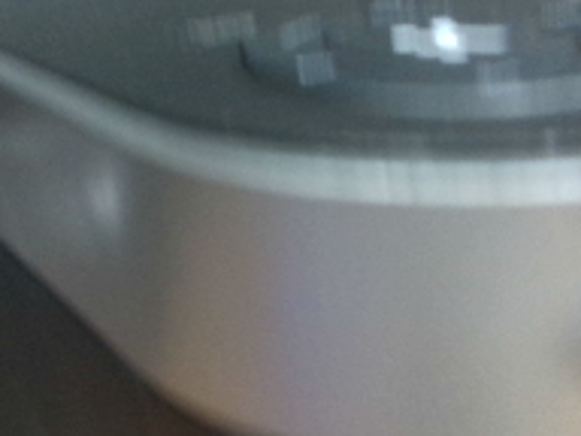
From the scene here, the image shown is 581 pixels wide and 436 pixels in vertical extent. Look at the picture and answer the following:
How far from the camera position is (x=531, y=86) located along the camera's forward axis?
0.388 ft

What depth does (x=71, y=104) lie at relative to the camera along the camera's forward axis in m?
0.130

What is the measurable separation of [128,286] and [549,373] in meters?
0.056

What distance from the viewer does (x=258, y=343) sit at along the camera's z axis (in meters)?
0.108

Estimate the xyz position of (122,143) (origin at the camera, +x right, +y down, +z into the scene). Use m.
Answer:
(-0.021, -0.009, 0.116)

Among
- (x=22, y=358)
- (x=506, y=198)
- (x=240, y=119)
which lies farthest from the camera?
(x=22, y=358)

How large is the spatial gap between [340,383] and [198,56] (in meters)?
0.065

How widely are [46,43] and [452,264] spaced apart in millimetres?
97

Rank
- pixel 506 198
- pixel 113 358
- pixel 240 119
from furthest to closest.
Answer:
pixel 113 358, pixel 240 119, pixel 506 198

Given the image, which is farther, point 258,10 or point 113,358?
point 258,10

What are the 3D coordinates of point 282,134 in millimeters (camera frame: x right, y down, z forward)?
(-1, -10, 108)

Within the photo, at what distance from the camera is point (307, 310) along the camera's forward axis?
10.3 cm

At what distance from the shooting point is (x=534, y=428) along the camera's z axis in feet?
0.333

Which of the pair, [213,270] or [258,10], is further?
[258,10]

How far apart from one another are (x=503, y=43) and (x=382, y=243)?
5.5 cm

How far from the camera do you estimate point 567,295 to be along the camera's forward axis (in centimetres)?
9.5

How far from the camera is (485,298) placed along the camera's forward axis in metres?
0.097

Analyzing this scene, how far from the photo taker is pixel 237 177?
10.2 cm

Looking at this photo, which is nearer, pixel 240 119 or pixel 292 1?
pixel 240 119

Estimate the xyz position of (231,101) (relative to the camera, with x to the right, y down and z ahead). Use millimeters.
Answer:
(-8, -15, 121)

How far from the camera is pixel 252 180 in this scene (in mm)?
101

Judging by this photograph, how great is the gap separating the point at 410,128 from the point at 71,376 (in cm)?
7.8

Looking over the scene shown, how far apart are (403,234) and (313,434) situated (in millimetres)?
28
